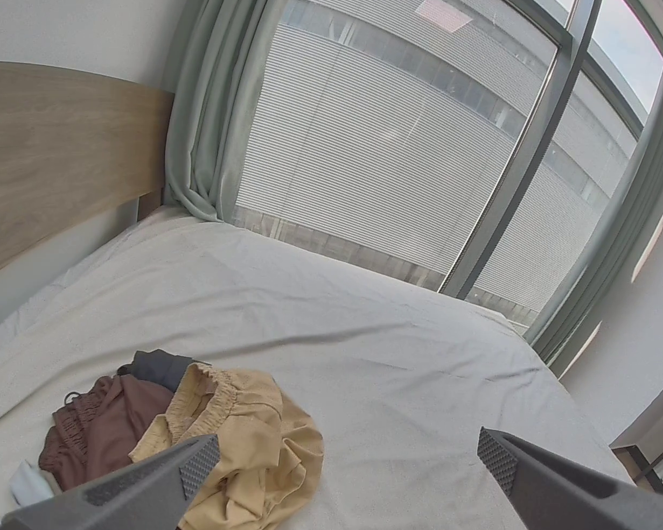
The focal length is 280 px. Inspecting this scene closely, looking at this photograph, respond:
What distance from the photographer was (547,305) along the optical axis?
1.554 meters

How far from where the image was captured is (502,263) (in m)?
1.475

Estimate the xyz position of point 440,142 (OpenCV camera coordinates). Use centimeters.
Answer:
(53.8, -62.2, 129.7)

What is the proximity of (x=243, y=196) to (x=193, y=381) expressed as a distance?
1.059 metres

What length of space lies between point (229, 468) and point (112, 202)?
0.885m

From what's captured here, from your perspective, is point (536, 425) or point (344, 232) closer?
point (536, 425)

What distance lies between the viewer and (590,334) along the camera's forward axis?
4.960 ft

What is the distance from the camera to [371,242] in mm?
1472

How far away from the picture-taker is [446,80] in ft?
3.843

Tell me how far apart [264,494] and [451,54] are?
1.705 m

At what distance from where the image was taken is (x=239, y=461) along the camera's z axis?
0.861 feet

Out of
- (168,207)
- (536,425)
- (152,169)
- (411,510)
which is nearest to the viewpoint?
(411,510)

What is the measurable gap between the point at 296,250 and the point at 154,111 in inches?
31.21

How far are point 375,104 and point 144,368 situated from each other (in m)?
1.322

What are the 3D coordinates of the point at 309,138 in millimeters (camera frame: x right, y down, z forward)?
(-101, -585, 1240)

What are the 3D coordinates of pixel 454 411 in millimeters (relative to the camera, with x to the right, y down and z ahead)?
(327, 384, 638)

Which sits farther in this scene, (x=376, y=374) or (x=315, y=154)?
(x=315, y=154)

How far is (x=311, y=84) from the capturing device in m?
1.144

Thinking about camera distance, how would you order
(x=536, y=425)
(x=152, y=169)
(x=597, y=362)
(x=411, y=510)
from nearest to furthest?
(x=411, y=510), (x=536, y=425), (x=152, y=169), (x=597, y=362)

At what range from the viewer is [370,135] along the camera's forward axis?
1.261m

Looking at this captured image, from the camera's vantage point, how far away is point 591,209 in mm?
1361

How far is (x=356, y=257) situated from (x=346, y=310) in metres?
0.616

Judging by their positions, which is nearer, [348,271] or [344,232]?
[348,271]
